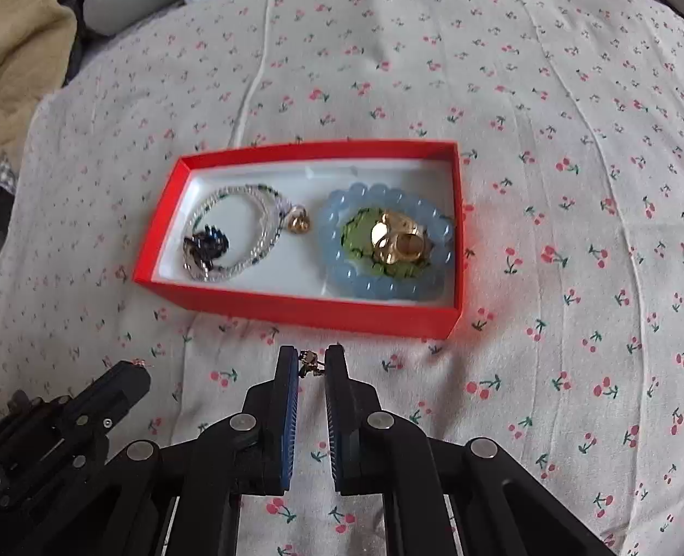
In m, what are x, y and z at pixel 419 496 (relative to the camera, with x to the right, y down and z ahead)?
(0.016, 0.042, 0.053)

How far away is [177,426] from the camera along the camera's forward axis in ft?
0.61

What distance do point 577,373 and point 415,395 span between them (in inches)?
3.78

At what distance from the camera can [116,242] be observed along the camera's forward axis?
250mm

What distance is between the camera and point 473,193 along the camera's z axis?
204mm

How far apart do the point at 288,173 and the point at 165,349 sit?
14.5cm

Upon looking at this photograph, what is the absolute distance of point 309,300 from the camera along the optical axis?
0.476 feet

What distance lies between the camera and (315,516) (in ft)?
0.50

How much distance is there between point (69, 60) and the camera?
48.5cm

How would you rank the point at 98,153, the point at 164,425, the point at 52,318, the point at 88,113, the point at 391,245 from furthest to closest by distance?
the point at 88,113, the point at 98,153, the point at 52,318, the point at 164,425, the point at 391,245

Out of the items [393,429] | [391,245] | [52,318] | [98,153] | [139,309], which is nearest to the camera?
[393,429]

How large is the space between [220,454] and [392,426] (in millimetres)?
41

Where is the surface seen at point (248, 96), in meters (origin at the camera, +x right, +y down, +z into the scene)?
(-0.086, -0.173, 0.276)

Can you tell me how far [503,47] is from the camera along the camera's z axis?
24.3cm

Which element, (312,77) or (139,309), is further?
(312,77)

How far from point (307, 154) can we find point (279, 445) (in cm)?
16.1

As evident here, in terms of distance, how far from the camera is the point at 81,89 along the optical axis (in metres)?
0.37

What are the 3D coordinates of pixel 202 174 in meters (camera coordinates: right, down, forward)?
(-0.095, -0.071, 0.208)

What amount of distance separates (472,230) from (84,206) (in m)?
0.39

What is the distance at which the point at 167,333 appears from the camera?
209mm

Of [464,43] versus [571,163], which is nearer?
[571,163]

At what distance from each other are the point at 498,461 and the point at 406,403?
4.51 inches

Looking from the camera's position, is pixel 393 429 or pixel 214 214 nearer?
pixel 393 429
